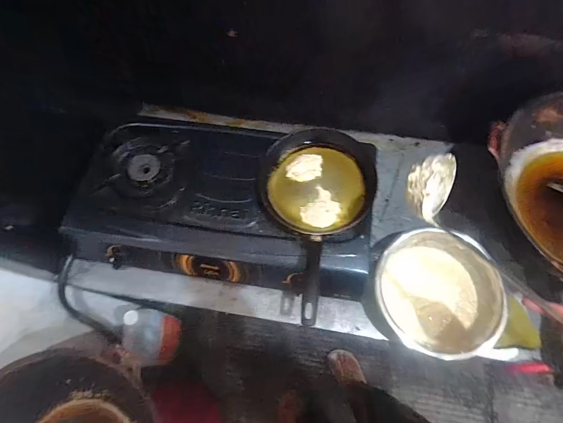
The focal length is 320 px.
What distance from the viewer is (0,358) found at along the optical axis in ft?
2.516

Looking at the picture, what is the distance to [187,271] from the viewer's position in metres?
0.765

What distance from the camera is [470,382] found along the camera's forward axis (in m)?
1.194

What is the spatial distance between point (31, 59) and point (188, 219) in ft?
1.394

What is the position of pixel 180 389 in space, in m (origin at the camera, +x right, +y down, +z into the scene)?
(-0.377, 0.677, 1.264)

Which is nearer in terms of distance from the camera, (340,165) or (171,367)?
(340,165)

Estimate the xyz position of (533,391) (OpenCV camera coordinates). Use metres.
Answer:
(0.960, 0.683, 1.154)

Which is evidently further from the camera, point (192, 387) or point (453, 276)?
point (192, 387)

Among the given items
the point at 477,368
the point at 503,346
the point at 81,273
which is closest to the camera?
the point at 503,346

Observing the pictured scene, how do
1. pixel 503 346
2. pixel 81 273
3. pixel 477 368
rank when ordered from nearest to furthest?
pixel 503 346
pixel 81 273
pixel 477 368

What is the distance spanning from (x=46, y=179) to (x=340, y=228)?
0.640 metres

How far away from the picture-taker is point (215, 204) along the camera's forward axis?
0.755m

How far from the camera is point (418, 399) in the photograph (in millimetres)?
1208

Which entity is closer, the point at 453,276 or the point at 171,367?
the point at 453,276

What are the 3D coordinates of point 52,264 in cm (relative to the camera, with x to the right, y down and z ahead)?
(-52.4, 12.3, 78.9)

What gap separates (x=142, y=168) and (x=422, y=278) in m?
0.734

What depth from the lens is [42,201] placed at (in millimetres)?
737

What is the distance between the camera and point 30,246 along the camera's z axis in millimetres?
739

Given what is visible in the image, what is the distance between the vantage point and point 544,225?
0.661m

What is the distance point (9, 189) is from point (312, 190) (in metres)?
0.602

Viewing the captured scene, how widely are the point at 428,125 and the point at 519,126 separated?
0.252 m

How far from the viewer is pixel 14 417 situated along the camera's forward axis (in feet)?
2.335

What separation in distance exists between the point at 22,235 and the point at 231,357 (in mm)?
883
